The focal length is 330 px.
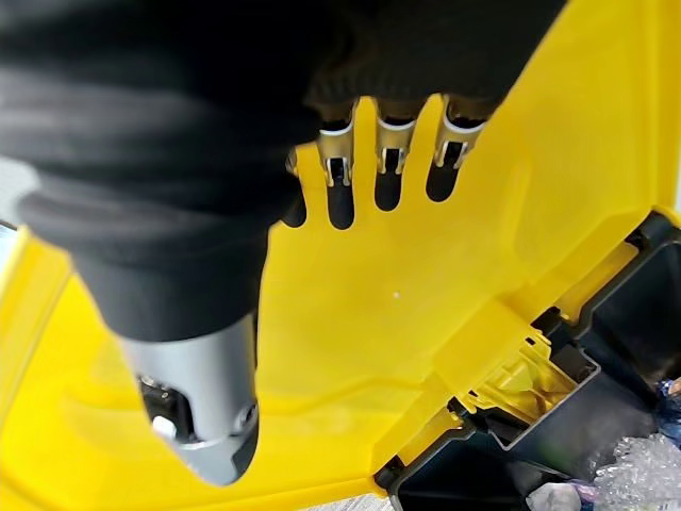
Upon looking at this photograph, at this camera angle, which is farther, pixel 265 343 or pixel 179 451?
pixel 265 343

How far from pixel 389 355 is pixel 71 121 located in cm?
25.9

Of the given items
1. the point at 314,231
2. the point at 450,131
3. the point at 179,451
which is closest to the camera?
the point at 179,451

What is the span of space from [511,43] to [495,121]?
6.84 inches

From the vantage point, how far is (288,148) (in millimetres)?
61

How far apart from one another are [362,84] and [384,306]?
0.198 m

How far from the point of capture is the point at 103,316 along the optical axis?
6.6 cm

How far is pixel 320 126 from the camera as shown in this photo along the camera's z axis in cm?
6.7

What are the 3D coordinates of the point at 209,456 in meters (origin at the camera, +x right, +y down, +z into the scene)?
(-0.028, 0.044, 0.081)

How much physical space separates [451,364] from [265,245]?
0.264 metres

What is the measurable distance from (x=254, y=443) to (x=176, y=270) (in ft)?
0.180

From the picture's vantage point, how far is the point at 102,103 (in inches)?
1.73

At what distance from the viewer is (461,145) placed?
5.43 inches

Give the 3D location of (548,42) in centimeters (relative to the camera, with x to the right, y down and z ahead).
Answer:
(13.1, -13.5, 19.7)

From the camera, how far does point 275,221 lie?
0.065 metres

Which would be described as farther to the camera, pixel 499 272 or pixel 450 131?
pixel 499 272

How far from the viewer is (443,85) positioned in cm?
7.2

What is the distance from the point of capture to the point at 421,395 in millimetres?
303

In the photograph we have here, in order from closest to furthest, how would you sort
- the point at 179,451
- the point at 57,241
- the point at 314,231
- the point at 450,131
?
the point at 57,241 → the point at 179,451 → the point at 450,131 → the point at 314,231

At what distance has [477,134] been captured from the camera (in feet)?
0.417

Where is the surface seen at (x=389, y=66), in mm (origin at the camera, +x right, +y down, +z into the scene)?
(12, -38, 62)

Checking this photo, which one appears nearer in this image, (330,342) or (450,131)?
(450,131)

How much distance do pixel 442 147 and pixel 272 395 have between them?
0.191 meters
